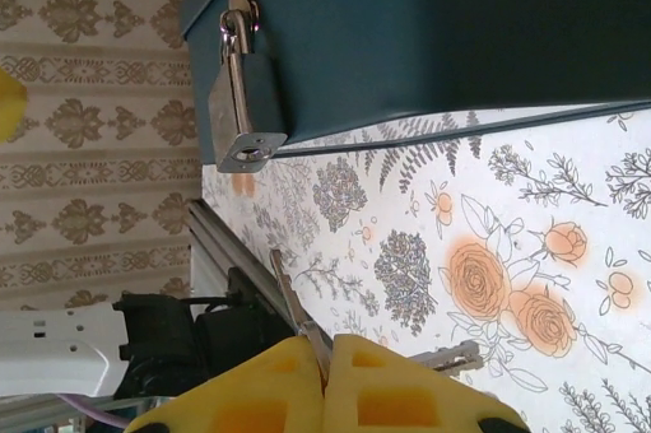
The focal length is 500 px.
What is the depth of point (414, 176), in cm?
28.9
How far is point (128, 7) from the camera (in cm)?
66.7
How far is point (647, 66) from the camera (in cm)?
13.0
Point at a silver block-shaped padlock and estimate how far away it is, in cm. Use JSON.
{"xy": [249, 129], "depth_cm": 13.5}
